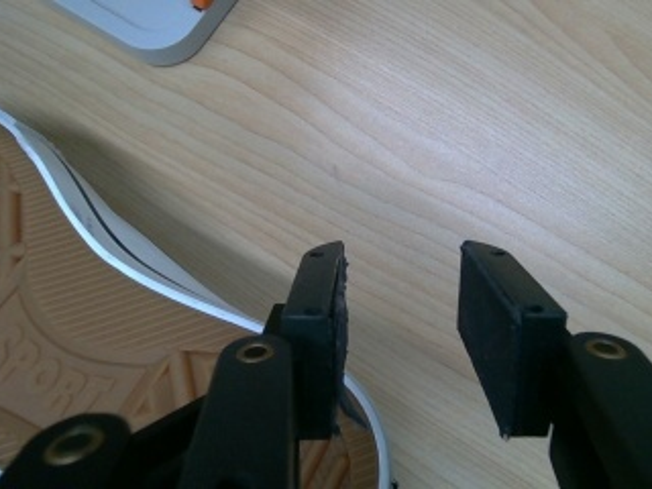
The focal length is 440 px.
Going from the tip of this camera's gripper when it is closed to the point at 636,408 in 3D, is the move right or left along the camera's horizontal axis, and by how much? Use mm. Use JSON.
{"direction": "right", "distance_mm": 20}

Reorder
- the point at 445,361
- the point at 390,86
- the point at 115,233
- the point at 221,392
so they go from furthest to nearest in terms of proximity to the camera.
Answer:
the point at 390,86 > the point at 445,361 > the point at 115,233 > the point at 221,392

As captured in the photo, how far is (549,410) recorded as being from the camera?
72 millimetres

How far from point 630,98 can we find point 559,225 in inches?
2.96

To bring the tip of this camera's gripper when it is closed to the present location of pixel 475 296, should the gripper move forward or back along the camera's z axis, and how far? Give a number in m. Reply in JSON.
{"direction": "back", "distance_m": 0.019}

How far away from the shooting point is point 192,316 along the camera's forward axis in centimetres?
13.1

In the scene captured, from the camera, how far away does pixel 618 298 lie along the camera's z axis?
187 mm

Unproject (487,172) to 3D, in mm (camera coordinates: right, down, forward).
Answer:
(75, -34, 200)

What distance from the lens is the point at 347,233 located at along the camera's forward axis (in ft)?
0.65

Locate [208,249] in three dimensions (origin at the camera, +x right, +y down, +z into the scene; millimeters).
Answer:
(-51, 2, 202)

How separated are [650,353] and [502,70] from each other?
0.15 meters

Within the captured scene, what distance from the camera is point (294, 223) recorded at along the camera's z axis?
0.661ft

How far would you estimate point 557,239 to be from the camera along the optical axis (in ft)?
0.63

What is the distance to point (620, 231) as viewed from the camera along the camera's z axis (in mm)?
192

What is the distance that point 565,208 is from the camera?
195mm

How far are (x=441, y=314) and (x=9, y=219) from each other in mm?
160

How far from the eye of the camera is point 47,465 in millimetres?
53

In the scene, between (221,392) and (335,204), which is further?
(335,204)

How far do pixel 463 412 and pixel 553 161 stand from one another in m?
0.12

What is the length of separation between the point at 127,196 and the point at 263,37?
0.325 ft

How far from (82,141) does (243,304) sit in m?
0.11

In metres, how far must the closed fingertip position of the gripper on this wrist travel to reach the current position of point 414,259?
0.09

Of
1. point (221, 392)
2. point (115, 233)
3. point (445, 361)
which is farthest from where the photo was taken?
point (445, 361)

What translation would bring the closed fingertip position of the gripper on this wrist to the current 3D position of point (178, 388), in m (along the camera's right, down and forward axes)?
(-0.059, 0.033, 0.013)

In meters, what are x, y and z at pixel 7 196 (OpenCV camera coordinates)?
(-0.102, -0.015, 0.151)

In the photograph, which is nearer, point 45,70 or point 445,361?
point 445,361

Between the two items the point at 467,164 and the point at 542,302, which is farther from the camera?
the point at 467,164
